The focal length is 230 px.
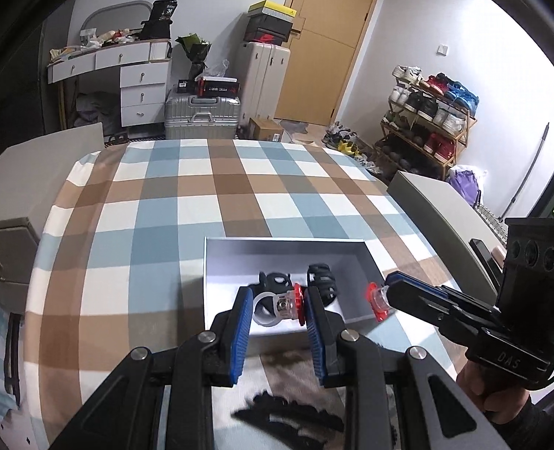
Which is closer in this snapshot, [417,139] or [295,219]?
[295,219]

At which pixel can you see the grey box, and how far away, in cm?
(219, 281), 24.1 cm

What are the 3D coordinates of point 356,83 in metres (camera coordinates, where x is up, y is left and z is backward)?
(1.544, -0.854, -2.005)

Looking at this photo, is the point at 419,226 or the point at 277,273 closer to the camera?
the point at 277,273

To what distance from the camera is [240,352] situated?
0.251 ft

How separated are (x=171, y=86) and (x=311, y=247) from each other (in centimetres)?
172.9

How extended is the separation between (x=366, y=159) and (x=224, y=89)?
1240mm

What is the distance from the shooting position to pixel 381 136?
1.85m

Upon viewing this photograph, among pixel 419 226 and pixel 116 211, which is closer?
pixel 116 211

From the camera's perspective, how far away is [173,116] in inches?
45.94

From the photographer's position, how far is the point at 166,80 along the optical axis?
1.16 metres

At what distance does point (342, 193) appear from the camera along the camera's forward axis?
1.484 feet

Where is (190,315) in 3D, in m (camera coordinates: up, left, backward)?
(-0.091, 0.088, -0.206)

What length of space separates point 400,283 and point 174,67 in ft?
6.70

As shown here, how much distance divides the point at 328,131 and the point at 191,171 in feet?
6.91

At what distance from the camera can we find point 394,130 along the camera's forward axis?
4.679 feet

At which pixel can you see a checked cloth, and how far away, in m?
[211,193], 0.356 m

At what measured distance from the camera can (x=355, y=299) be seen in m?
0.25

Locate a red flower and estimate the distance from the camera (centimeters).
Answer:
(282,307), 11.2 centimeters

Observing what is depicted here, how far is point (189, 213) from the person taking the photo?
311 mm
